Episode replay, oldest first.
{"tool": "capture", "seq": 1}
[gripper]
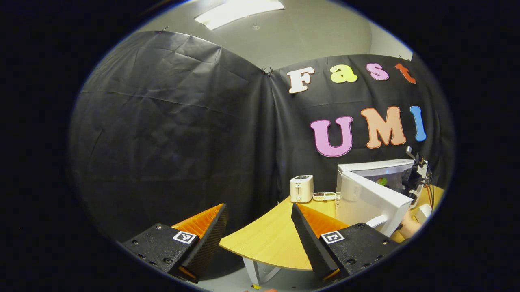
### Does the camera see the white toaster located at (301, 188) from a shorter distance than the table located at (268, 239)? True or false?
False.

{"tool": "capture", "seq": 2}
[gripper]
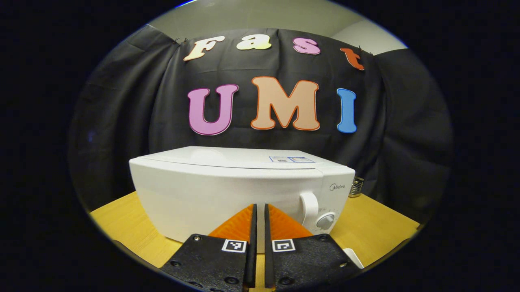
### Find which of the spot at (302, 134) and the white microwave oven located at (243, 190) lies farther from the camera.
spot at (302, 134)

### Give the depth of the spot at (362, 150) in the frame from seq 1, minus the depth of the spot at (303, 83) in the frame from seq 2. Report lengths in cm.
8.6

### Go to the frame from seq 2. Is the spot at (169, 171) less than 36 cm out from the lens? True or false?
True.

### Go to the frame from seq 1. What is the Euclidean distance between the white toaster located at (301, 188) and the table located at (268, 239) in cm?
40.6

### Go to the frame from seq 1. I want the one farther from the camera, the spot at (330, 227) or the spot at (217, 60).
spot at (217, 60)

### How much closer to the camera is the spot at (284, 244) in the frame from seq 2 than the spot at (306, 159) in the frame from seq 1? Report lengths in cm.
84.4

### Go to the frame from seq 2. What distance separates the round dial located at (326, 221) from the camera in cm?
17.2

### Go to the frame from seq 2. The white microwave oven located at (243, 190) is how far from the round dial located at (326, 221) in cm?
16.3

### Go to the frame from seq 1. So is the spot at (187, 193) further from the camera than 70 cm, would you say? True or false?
False.

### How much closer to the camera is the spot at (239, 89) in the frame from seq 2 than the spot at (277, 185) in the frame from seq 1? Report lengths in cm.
38.2

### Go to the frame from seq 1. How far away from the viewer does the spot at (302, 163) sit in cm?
93.1

